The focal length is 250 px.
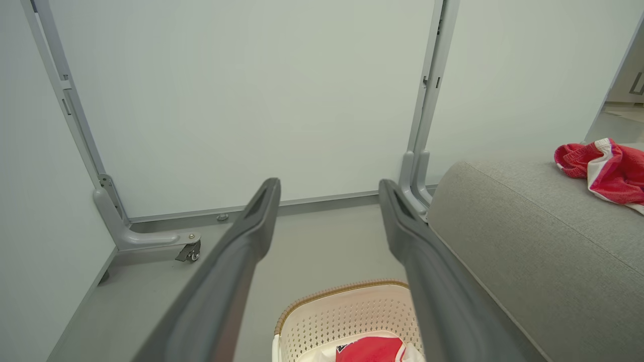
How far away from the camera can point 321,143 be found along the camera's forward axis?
792 mm

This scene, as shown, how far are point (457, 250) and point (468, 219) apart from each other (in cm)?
9.0

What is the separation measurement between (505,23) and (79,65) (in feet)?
3.904

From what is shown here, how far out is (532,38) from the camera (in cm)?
79.3

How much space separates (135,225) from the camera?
766mm

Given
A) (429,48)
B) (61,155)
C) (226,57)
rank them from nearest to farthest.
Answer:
(61,155) < (226,57) < (429,48)

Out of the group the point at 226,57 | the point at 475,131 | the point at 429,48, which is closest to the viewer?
the point at 226,57

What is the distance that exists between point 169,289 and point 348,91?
0.736m

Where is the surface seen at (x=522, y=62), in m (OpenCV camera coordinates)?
(0.707, -0.394, 0.824)

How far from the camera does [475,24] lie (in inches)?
28.64

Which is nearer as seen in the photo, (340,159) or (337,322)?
(337,322)

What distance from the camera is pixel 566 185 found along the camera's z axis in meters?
0.456

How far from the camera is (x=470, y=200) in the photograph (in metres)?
0.557

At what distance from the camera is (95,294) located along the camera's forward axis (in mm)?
596

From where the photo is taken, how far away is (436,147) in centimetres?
90.6

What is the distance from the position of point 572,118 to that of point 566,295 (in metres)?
1.050

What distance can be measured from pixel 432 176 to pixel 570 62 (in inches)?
26.49

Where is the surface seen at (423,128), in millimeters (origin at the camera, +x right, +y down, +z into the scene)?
(361, -162, 857)

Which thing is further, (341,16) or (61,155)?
(341,16)

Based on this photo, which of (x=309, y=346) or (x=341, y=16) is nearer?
(x=309, y=346)

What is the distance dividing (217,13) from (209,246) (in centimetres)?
64.6

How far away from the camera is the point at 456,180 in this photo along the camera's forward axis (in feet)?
2.004

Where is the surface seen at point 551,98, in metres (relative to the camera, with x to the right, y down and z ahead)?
(0.915, -0.303, 0.929)
